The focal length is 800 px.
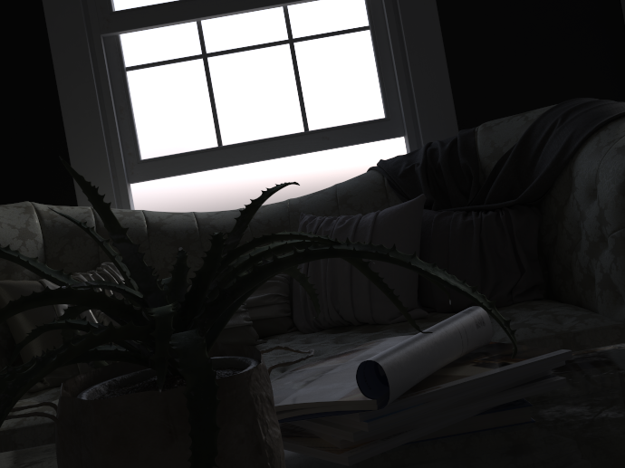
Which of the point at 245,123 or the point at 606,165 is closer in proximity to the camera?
the point at 606,165

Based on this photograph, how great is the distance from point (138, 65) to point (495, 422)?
3.22 meters

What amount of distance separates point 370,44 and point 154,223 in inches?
56.2

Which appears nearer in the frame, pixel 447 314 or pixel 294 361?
pixel 294 361

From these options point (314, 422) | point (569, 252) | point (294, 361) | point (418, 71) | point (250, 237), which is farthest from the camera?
point (418, 71)

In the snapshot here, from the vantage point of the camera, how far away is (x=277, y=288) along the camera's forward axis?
3.09 m

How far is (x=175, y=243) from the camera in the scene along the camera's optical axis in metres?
3.24

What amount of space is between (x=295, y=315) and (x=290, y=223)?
0.43 meters

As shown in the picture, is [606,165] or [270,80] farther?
[270,80]

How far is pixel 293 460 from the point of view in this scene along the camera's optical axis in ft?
3.42

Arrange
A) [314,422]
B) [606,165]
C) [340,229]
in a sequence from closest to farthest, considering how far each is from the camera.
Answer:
[314,422], [606,165], [340,229]

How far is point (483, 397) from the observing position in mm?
1012

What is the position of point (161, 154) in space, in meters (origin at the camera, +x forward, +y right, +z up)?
(3.89, -0.74, 0.39)

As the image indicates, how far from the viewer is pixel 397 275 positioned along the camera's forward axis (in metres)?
2.86

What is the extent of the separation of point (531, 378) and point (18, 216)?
252 centimetres

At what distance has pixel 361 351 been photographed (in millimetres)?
1161

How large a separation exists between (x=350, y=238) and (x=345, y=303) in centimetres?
24

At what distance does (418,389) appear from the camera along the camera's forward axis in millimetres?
974

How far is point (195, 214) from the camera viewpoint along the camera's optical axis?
3397mm

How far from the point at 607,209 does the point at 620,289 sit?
238mm

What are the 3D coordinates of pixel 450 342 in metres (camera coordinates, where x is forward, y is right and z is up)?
(1.02, 0.17, -0.14)

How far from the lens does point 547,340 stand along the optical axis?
7.64ft

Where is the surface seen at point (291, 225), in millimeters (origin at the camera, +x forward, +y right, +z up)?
(3292, -88, 34)
